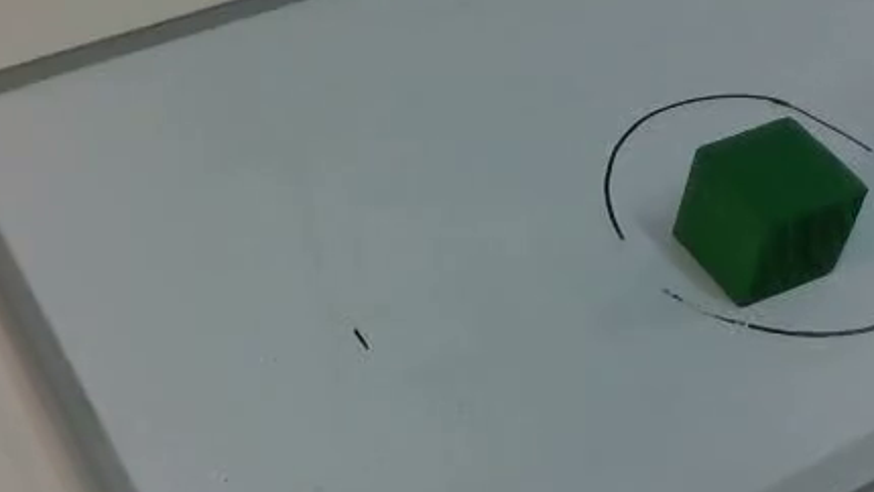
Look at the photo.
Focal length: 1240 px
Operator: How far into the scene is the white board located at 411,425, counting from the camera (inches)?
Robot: 18.7 in
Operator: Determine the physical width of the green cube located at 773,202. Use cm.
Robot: 7.7 cm
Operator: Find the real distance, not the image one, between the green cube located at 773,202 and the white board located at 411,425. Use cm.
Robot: 16.5 cm
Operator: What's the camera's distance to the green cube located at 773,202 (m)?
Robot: 0.486 m
